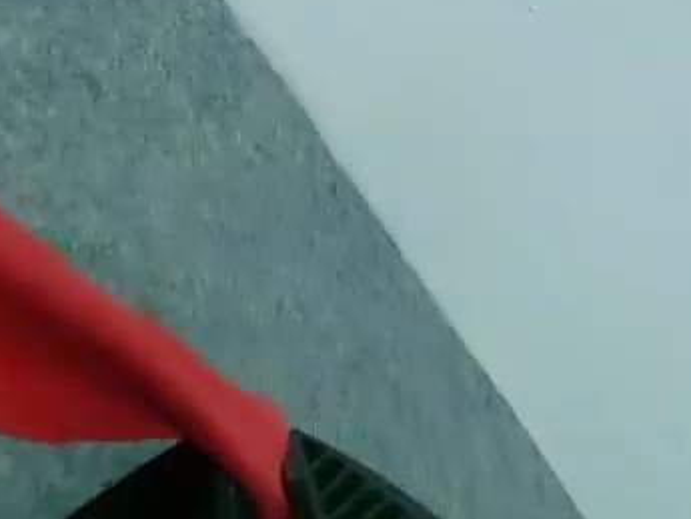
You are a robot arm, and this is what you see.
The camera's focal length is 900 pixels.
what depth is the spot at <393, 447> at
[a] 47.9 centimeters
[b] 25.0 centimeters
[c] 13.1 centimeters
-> [a] 47.9 centimeters
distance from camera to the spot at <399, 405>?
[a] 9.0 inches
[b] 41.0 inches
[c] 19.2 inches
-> [c] 19.2 inches
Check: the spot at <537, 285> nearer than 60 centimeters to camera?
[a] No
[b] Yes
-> [b] Yes
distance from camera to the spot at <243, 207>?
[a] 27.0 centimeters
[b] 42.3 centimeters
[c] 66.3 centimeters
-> [b] 42.3 centimeters
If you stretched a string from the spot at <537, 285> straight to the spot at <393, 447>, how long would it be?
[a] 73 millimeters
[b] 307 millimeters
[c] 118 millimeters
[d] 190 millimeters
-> [c] 118 millimeters
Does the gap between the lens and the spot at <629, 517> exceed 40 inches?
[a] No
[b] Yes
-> [a] No
